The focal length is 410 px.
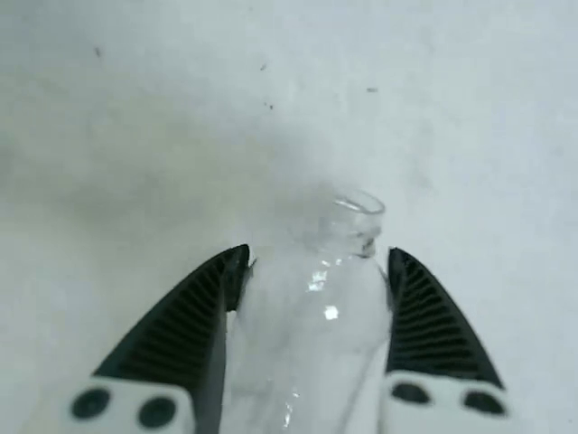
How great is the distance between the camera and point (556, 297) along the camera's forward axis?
15.5 centimetres

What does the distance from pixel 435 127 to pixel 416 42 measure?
0.027 meters

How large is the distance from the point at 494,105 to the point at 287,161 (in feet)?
0.225

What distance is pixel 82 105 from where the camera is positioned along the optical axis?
0.128m

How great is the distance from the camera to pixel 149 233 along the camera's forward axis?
0.471ft

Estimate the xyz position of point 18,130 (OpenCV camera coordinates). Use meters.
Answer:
(-0.090, -0.028, 0.130)

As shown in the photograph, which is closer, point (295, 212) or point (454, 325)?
point (454, 325)

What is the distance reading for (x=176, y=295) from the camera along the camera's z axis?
10.7 cm

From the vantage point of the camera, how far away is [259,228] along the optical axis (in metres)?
0.144

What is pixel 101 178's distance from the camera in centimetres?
13.6

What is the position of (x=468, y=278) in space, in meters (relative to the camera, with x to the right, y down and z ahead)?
(0.063, 0.023, 0.152)

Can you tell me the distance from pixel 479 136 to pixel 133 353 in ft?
0.390

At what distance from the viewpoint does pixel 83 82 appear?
0.126 metres

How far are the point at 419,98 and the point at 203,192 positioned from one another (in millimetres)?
77

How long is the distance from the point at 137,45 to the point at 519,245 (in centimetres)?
14.4

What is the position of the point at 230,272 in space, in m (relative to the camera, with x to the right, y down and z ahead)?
(-0.020, 0.016, 0.120)

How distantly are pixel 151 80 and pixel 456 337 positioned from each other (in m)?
0.112

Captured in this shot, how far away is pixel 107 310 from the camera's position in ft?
0.505

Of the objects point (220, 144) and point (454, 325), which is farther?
point (220, 144)

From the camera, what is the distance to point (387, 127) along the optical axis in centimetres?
13.3
